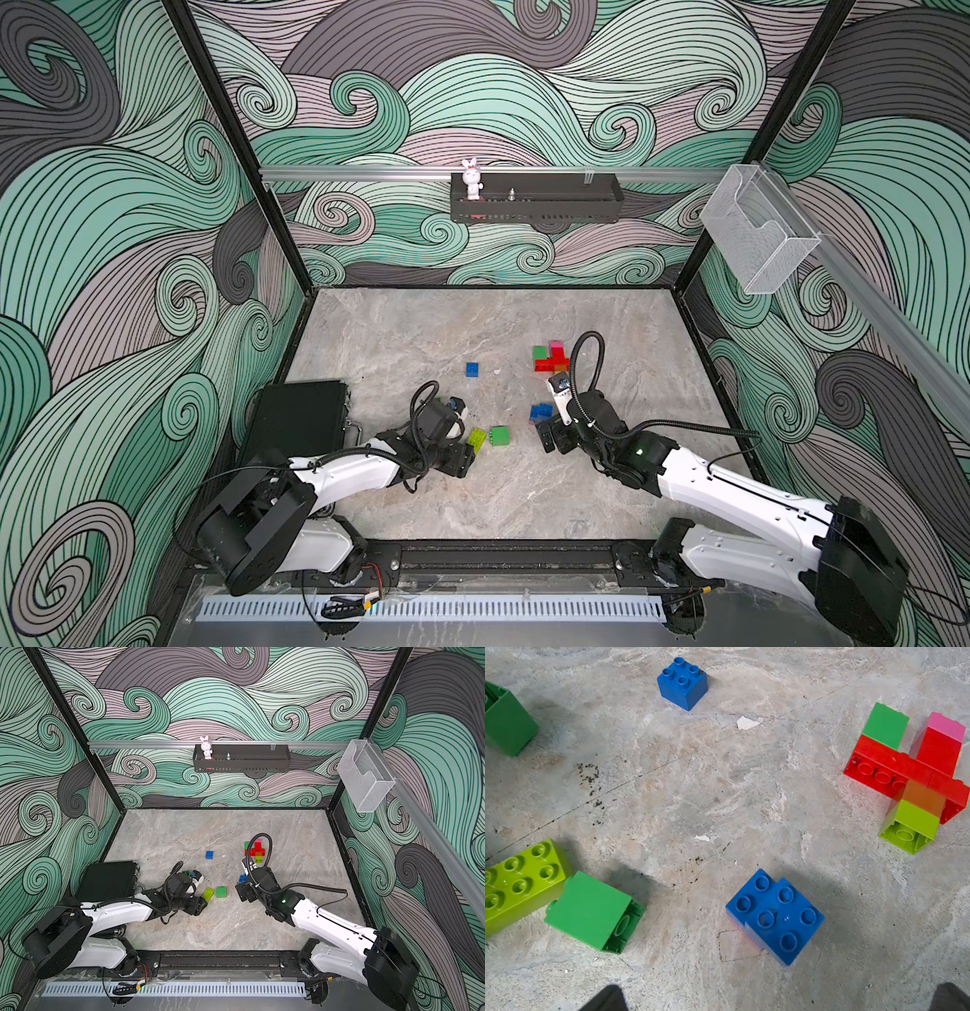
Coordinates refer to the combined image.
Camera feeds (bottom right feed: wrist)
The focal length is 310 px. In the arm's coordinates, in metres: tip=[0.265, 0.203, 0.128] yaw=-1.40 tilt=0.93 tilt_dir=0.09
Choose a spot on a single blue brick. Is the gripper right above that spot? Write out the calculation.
Single blue brick: at (681, 682)
Spot straight below the gripper: (753, 995)
Error right in the image ~ -0.073 m
Error up in the image ~ 0.231 m
Image right, in the arm's axes = (cos(yaw), sin(yaw)) = (cos(-1.40), sin(-1.40)) = (0.170, -0.985)
Image up, in the arm's axes = (-sin(yaw), cos(yaw)) = (0.985, 0.170)
Move = error right * image right + error up * image up = -0.073 * (0.170, -0.985) + 0.231 * (0.985, 0.170) = (0.215, 0.111) m
Goal = tip + move = (0.265, 0.203) + (0.215, 0.111) = (0.480, 0.314) m
Distance to move = sqrt(0.215**2 + 0.111**2) = 0.242 m
Lined up (within 0.02 m)? 0.242 >= 0.02, so no
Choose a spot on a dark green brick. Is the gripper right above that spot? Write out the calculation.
Dark green brick: at (491, 713)
Spot straight below the gripper: (753, 995)
Error right in the image ~ -0.198 m
Error up in the image ~ 0.169 m
Image right, in the arm's axes = (cos(yaw), sin(yaw)) = (cos(-1.40), sin(-1.40)) = (0.170, -0.985)
Image up, in the arm's axes = (-sin(yaw), cos(yaw)) = (0.985, 0.170)
Move = error right * image right + error up * image up = -0.198 * (0.170, -0.985) + 0.169 * (0.985, 0.170) = (0.133, 0.224) m
Goal = tip + move = (0.265, 0.203) + (0.133, 0.224) = (0.398, 0.427) m
Distance to move = sqrt(0.133**2 + 0.224**2) = 0.261 m
Lined up (within 0.02 m)? 0.261 >= 0.02, so no
